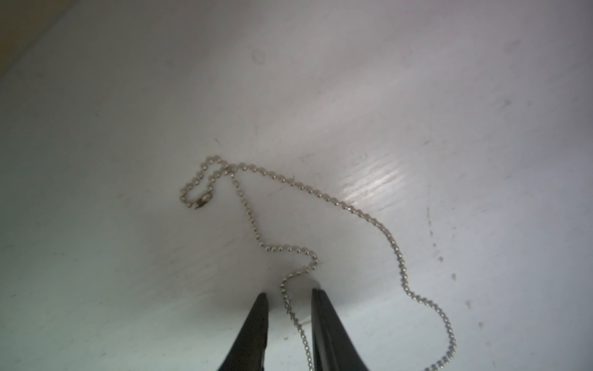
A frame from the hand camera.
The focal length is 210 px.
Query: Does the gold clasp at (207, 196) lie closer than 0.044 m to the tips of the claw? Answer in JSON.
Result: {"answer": false}
